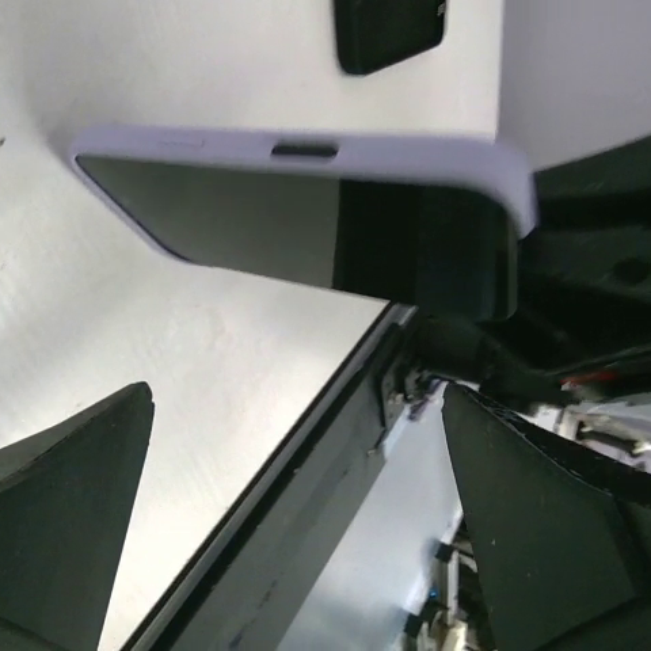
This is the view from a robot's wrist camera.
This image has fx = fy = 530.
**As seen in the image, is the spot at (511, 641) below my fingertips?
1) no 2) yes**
2

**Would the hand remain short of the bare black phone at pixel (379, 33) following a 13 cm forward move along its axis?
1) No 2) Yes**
2

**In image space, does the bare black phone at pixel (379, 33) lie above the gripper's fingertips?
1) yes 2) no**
1

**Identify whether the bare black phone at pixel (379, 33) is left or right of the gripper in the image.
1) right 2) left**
1

